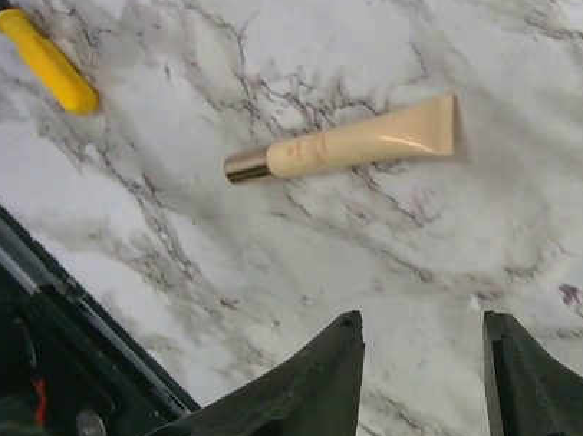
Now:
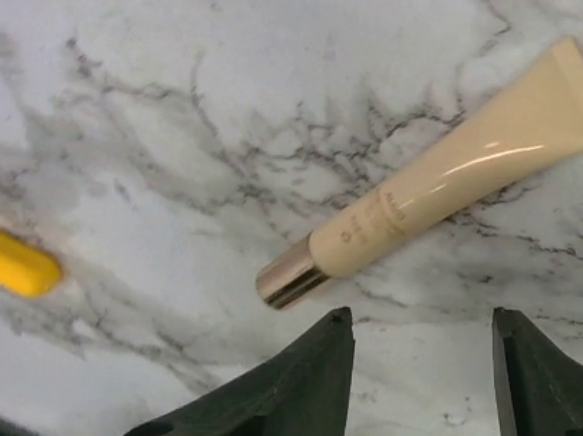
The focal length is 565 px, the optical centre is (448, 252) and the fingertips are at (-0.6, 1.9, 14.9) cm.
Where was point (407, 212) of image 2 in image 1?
[329, 152]
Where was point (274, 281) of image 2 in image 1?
[236, 164]
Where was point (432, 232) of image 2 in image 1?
[342, 173]
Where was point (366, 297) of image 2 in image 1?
[289, 201]
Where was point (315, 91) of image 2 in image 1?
[311, 63]
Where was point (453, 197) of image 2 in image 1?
[359, 154]
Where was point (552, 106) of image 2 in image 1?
[426, 125]
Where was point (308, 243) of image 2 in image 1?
[267, 148]
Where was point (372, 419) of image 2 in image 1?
[258, 285]
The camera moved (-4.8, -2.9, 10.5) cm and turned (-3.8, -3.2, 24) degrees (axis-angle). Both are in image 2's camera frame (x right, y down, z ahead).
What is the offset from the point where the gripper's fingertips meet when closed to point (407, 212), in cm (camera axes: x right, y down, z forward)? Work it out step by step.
Match in image 1: (329, 152)
Lens distortion: small
Corrected for the turn = (329, 152) rotated by (3.8, 3.2, -24) degrees = (322, 166)
Disparity in x = 322 - 407 = -85 px
Pixels from centre = 322 - 448 = -126 px
Depth = (focal length × move right - pixels from centre × move ahead) / disparity = (565 × (-4.8) - (-126) × 10.5) / (-85) = (-2712 - (-1323)) / (-85) = -1389 / (-85) = 16.3 cm
Right of the camera = (x - centre x) × depth / focal length = (407 - 448) × 16.3 / 565 = -1.2 cm
Down from the camera = (y - centre y) × depth / focal length = (212 - 252) × 16.3 / 565 = -1.2 cm
Offset = (right, down, depth) - fingertips = (-1.2, -1.2, 16.3) - (-0.6, 1.9, 14.9) = (-0.6, -3.1, 1.4) cm
Would closing now pinch that exact spot? no
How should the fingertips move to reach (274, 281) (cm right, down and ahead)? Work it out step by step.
Match in image 1: (236, 164)
Lens distortion: small
Corrected for the turn = (236, 164) rotated by (3.8, 3.2, -24) degrees = (244, 215)
Disparity in y = 215 - 281 = -66 px
Pixels from centre = 215 - 252 = -37 px
Depth = (focal length × move down - pixels from centre × move ahead) / disparity = (565 × (-2.9) - (-37) × 10.5) / (-66) = (-1638.5 - (-388.5)) / (-66) = -1250 / (-66) = 18.9 cm
Right of the camera = (x - centre x) × depth / focal length = (274 - 448) × 18.9 / 565 = -5.8 cm
Down from the camera = (y - centre y) × depth / focal length = (281 - 252) × 18.9 / 565 = 1.0 cm
Offset = (right, down, depth) - fingertips = (-5.8, 1.0, 18.9) - (-0.6, 1.9, 14.9) = (-5.2, -0.9, 4.0) cm
Would closing now pinch that exact spot? no
